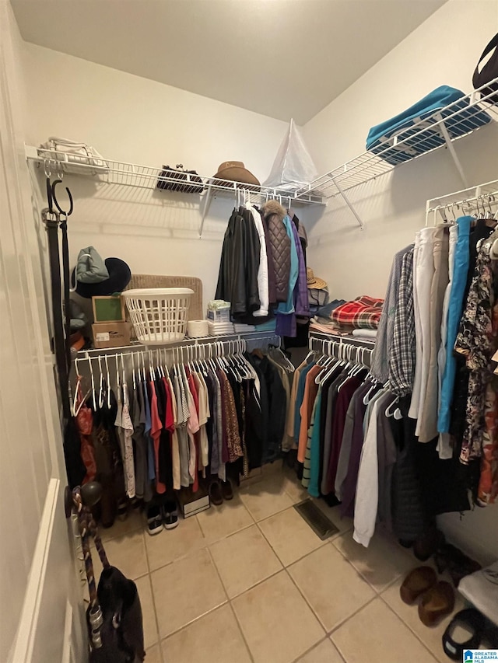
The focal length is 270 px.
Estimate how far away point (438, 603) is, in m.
1.202
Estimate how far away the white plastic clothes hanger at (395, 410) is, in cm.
122.7
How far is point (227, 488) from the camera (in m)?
1.860
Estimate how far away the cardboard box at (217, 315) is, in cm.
180.3
